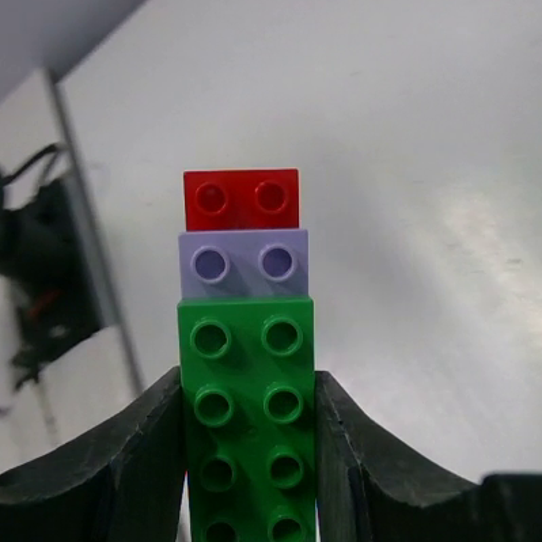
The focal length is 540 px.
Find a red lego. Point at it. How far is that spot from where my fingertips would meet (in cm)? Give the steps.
Where the fingertips would meet: at (252, 380), depth: about 14.9 cm
Red lego: at (231, 200), depth: about 14.3 cm
Forward = object depth - fingertip depth = 14.3 - 14.9 = -0.6 cm
Right of the fingertips: about -0.5 cm
Down from the fingertips: about -4.9 cm
Straight-line distance = sqrt(forward^2 + right^2 + down^2) = sqrt((-0.6)^2 + (-0.5)^2 + (-4.9)^2) = 5.0 cm
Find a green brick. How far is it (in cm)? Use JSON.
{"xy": [247, 357], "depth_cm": 13.0}
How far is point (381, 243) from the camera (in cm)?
36.2
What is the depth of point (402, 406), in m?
0.323
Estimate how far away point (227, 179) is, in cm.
14.2
